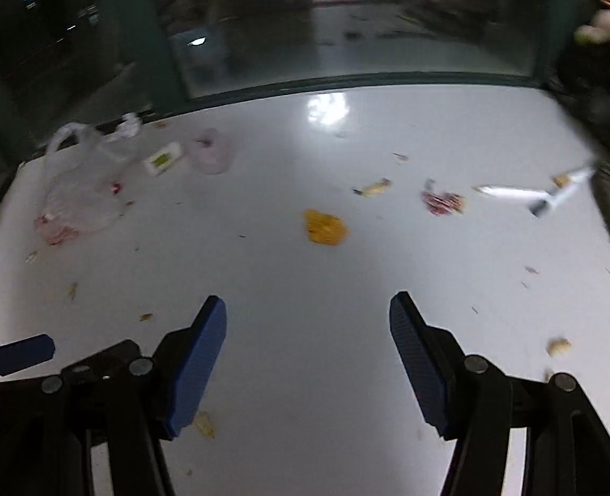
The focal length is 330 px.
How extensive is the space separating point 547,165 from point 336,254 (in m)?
0.381

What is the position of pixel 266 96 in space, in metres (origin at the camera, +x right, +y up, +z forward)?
(-0.075, 0.292, 0.580)

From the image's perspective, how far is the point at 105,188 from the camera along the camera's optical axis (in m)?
0.419

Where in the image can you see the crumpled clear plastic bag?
(76,190)

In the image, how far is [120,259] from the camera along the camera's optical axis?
38.9 centimetres

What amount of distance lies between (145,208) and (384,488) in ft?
1.503

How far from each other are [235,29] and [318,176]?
12.86 inches

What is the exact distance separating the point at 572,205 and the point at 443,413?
46.5 cm

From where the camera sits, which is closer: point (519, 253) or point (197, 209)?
point (519, 253)

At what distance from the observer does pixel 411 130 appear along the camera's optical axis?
0.475 metres

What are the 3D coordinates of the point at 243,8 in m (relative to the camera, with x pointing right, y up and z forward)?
(-0.108, 0.410, 0.444)

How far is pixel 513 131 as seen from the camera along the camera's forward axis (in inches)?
17.97

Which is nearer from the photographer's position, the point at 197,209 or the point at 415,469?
the point at 415,469

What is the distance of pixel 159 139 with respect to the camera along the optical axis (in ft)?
1.784

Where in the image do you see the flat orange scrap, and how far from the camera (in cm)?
(324, 227), 37.9 cm

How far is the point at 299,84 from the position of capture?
1.874ft

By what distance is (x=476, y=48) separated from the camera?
507 millimetres

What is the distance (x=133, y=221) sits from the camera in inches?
16.85

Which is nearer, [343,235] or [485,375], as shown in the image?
[485,375]
